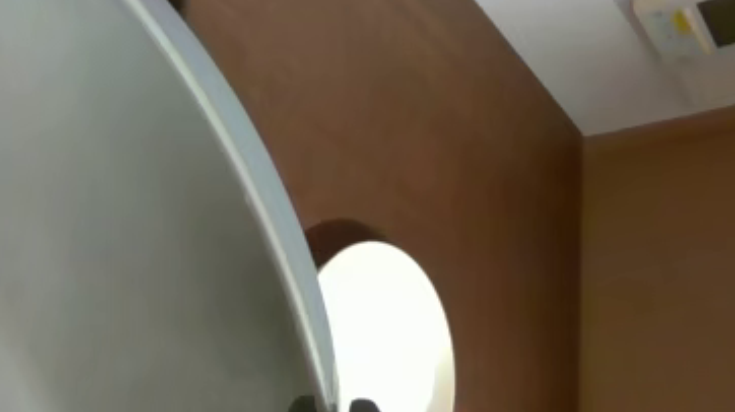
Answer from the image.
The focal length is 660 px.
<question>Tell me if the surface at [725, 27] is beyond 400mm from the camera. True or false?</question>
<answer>true</answer>
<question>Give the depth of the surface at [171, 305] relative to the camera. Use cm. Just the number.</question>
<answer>12.0</answer>
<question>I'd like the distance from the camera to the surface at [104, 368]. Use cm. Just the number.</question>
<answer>13.0</answer>
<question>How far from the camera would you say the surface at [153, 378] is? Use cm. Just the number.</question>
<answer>12.6</answer>
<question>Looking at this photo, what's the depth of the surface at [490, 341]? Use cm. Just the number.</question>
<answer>63.3</answer>
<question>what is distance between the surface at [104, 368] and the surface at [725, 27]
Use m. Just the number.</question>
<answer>0.767</answer>
